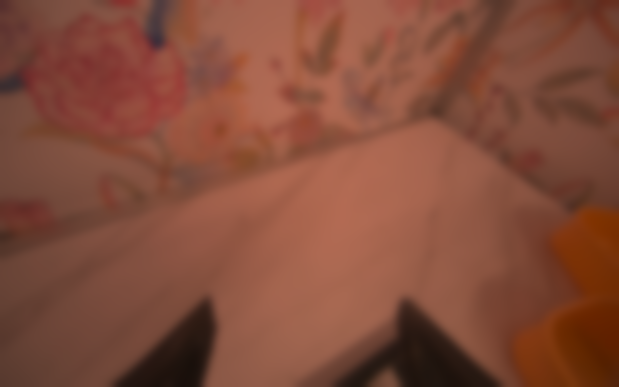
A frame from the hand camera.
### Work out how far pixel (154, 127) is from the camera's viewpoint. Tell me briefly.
Roughly 32.1 cm.

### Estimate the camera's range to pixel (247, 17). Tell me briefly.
Its depth is about 29.6 cm.

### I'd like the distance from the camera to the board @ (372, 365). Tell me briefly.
Depth: 23.2 cm.

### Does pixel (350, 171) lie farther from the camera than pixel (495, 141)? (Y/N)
N

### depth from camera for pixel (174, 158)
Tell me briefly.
Depth: 36.4 cm.

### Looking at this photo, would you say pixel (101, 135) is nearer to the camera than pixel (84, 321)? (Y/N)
N

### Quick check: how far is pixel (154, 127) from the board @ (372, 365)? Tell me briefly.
Roughly 40.2 cm.

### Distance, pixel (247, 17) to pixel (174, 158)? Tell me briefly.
Estimated: 23.1 cm.

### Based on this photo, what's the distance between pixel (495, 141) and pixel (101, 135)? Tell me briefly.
Somewhere around 84.7 cm.

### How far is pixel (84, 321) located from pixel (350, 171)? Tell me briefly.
~42.9 cm

